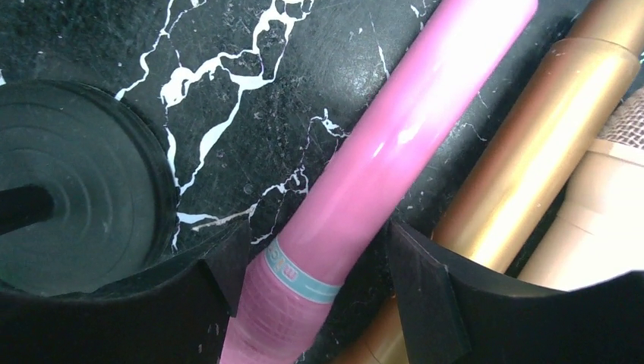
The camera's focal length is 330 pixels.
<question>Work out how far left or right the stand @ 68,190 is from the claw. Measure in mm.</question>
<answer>111 mm left</answer>
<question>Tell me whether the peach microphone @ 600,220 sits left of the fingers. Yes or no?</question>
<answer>no</answer>
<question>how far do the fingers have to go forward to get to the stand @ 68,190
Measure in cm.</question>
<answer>roughly 1.5 cm</answer>
